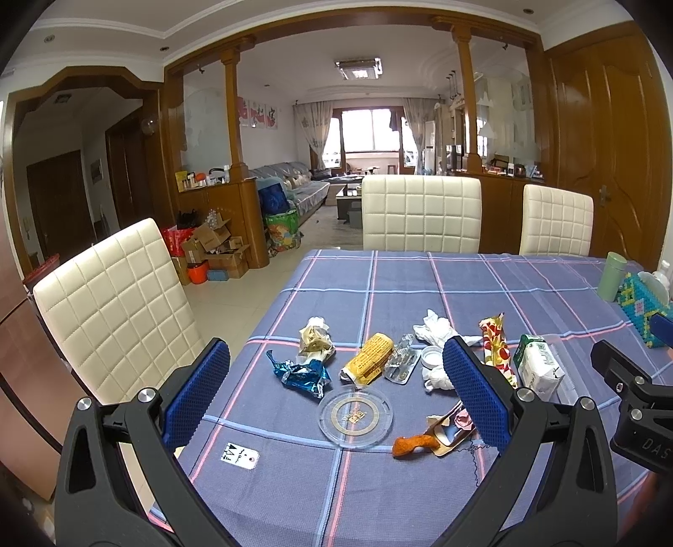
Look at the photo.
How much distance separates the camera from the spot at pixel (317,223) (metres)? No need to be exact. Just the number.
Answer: 3.72
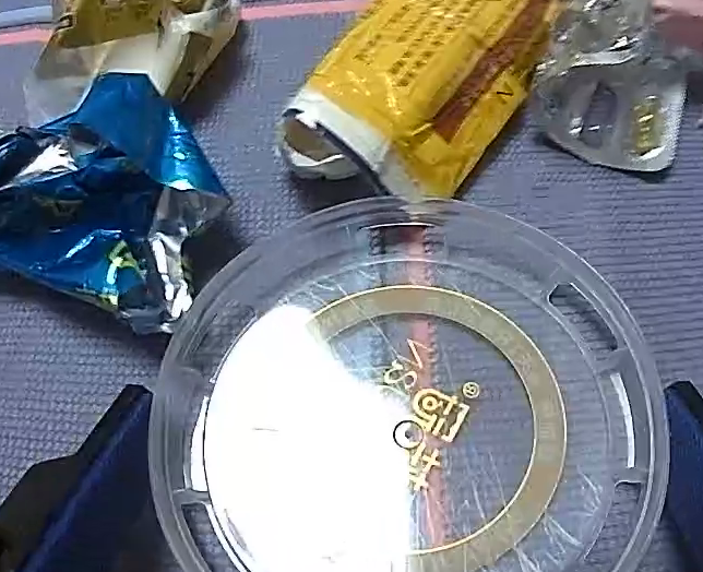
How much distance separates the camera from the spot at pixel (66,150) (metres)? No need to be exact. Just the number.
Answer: 0.12
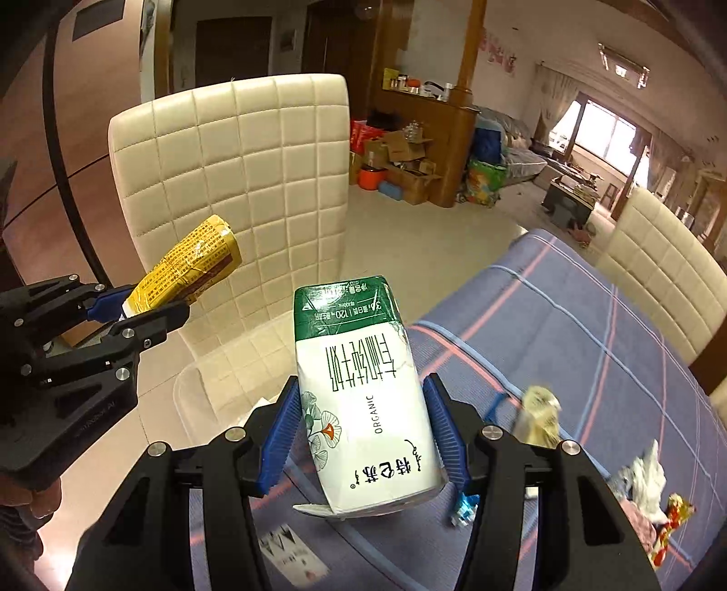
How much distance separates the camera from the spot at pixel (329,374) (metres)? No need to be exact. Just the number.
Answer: 0.11
